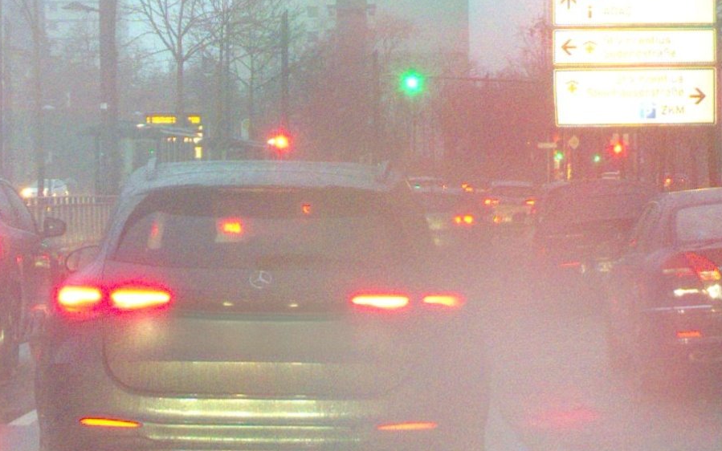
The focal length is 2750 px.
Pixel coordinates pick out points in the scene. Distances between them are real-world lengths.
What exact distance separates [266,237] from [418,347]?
713mm

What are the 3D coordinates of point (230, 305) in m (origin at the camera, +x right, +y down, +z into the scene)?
(-0.50, 0.30, 10.47)

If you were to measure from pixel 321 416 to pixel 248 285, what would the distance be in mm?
568

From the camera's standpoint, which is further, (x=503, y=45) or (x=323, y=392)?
(x=503, y=45)

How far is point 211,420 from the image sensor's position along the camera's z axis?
411 inches

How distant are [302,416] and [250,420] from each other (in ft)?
0.66

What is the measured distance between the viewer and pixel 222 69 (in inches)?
413

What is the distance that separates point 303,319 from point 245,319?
0.72 ft

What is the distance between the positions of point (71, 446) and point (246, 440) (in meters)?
0.66

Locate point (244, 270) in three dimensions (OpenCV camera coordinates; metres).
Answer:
(-0.44, 0.17, 10.46)

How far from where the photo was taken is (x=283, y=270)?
10.5 meters

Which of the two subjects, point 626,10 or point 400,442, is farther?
point 626,10

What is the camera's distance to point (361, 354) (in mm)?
10465

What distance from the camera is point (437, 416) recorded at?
1045 cm

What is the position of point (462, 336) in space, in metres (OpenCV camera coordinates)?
(0.39, 0.42, 10.55)

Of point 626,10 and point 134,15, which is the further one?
point 626,10

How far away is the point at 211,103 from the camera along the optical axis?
10.4 m

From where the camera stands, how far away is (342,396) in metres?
10.4

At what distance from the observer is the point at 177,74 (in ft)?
34.5

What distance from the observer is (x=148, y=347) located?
10462mm

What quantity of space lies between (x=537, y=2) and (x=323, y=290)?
36.2 metres
